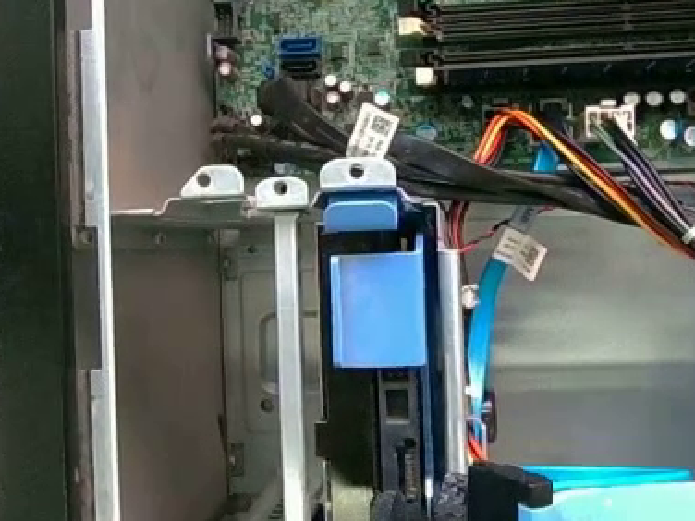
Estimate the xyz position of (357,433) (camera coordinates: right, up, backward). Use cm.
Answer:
(0.3, -4.0, -17.3)

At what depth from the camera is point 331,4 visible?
0.305 metres

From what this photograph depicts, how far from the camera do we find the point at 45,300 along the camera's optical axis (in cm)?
15.9

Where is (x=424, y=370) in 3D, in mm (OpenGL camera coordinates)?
(18, -25, -170)

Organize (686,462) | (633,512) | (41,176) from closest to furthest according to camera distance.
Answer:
1. (633,512)
2. (41,176)
3. (686,462)

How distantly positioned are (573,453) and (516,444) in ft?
0.081

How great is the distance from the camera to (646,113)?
28.7 cm

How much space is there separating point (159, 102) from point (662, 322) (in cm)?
22.2

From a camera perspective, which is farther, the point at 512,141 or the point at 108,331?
the point at 512,141

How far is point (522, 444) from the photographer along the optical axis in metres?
0.317

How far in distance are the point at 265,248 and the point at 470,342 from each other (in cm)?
10.8

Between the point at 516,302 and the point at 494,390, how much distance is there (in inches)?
1.57

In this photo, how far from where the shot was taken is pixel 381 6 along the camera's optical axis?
30.3cm

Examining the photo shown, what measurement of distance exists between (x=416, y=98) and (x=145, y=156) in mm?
120

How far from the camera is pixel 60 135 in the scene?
0.520 feet

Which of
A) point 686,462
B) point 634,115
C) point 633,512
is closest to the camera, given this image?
point 633,512

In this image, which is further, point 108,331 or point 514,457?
point 514,457

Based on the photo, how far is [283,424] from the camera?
17.4cm

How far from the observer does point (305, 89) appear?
28.9 cm

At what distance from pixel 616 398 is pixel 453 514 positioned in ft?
0.644

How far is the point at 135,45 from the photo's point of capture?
0.229 metres

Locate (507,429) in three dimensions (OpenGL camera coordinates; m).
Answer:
(0.070, -0.073, -0.318)

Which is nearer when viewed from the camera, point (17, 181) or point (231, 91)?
point (17, 181)
